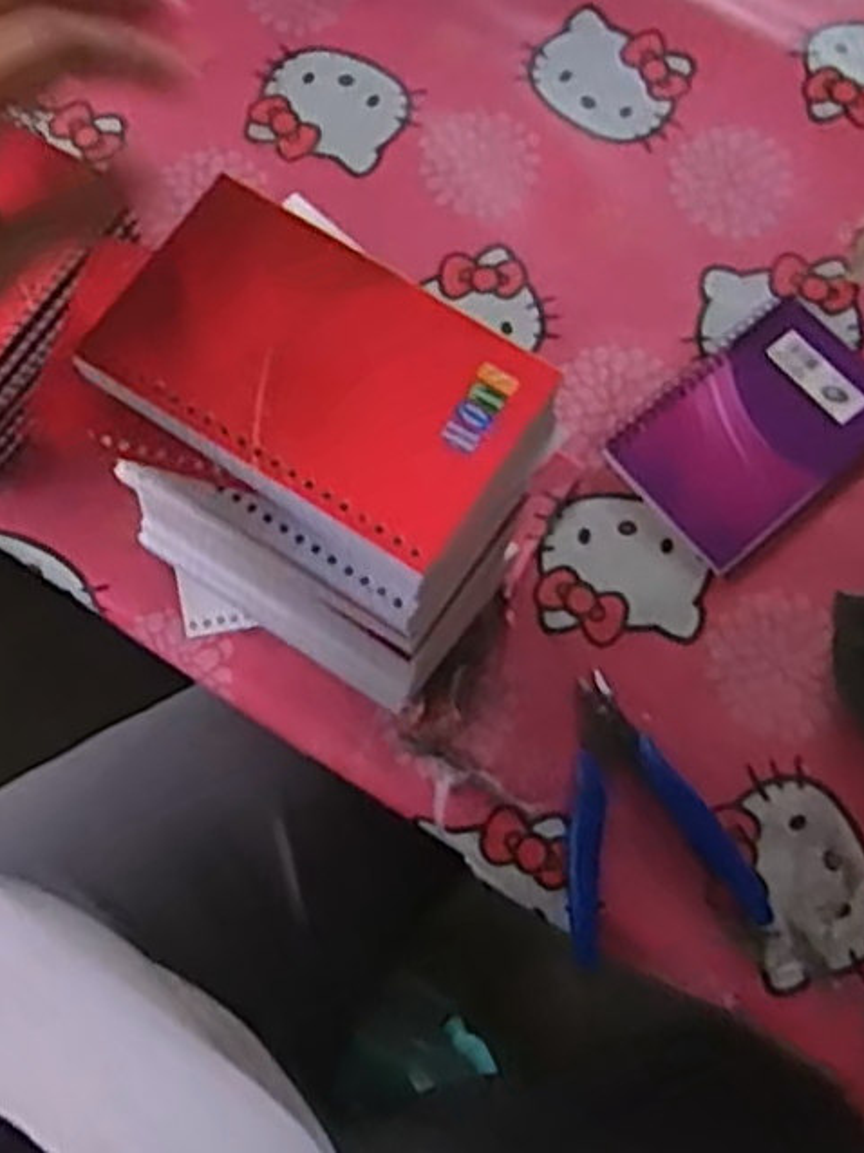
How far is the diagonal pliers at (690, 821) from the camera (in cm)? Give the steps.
Opposite edges: (594, 670), (594, 961)
True size parallel to the image plane ≈ 12.6 cm
Apparent size = 961 − 670 = 291 px
Focal length ≈ 1200 px
Distance from the camera = focal length × true size / apparent size = 1200 × 12.6 / 291 = 52.0 cm
